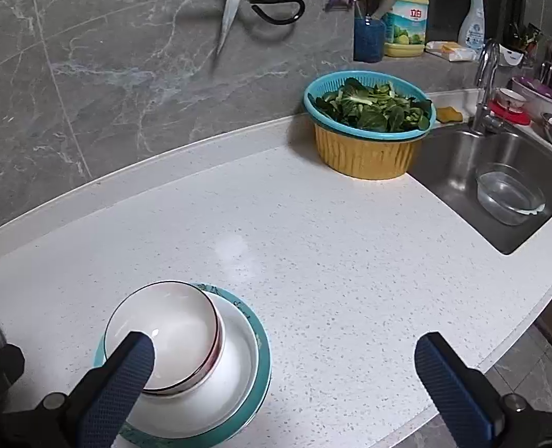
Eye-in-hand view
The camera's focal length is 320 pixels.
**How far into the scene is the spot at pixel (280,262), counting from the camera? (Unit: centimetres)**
48.6 cm

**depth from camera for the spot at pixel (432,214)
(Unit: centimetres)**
55.0 cm

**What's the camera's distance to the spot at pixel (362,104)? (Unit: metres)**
0.573 m

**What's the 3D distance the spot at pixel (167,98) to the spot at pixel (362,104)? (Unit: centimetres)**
38.5 cm

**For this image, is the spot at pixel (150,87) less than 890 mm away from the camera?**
yes

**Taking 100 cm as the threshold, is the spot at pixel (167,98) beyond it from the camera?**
no

